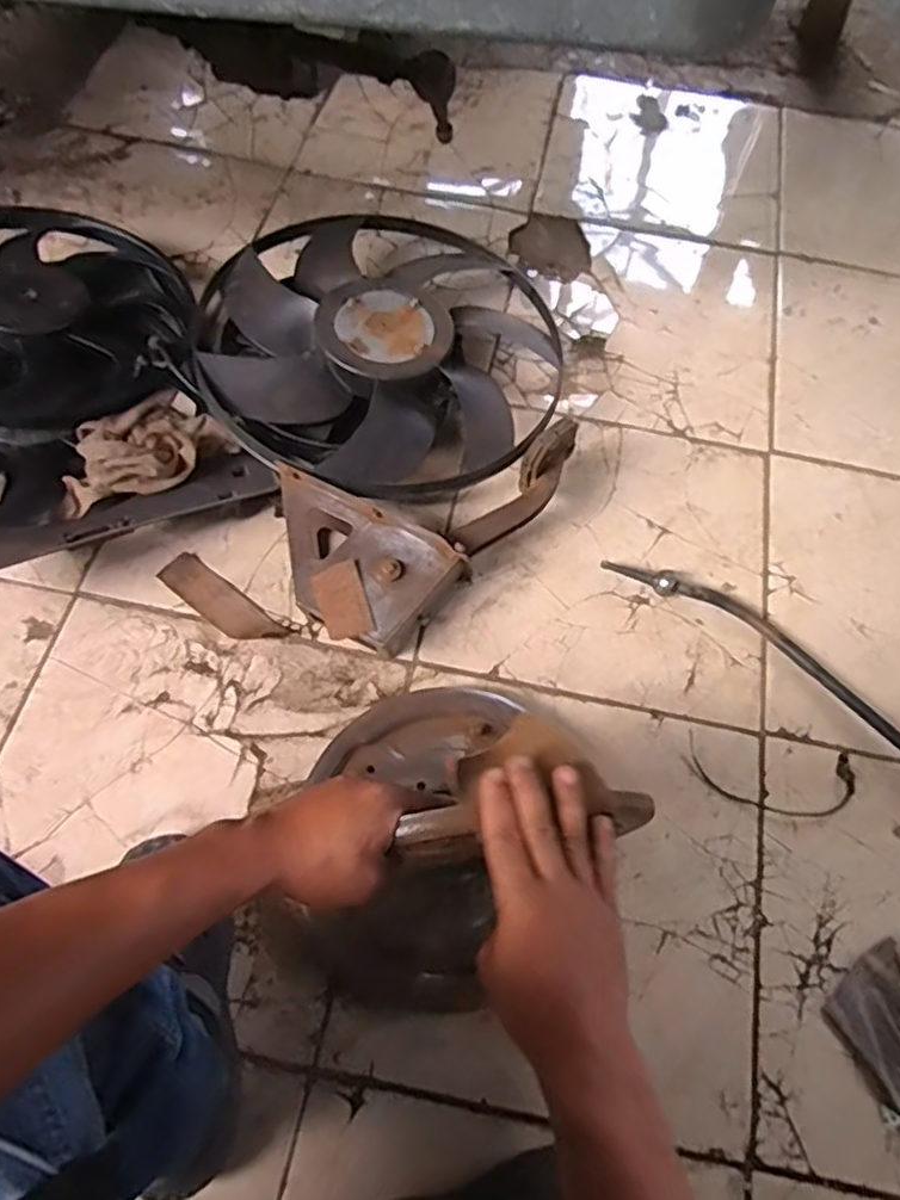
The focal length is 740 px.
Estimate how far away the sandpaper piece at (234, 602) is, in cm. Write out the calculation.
Edge pixels: (173, 559), (280, 638)
Real span ≈ 15.6 cm
Apparent span = sqrt((280 - 173)^2 + (638 - 559)^2) = 133 px
Depth = focal length * real span / apparent span = 740 * 15.6 / 133 = 86.8 cm
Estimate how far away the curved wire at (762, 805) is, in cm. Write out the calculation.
Edge pixels: (687, 767), (857, 782)
Real span ≈ 19.2 cm
Apparent span = sqrt((857 - 687)^2 + (782 - 767)^2) = 171 px
Depth = focal length * real span / apparent span = 740 * 19.2 / 171 = 83.1 cm
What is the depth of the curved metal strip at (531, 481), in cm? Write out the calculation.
Edge pixels: (578, 424), (458, 549)
Real span ≈ 20.5 cm
Apparent span = sqrt((578 - 458)^2 + (549 - 424)^2) = 173 px
Depth = focal length * real span / apparent span = 740 * 20.5 / 173 = 87.7 cm
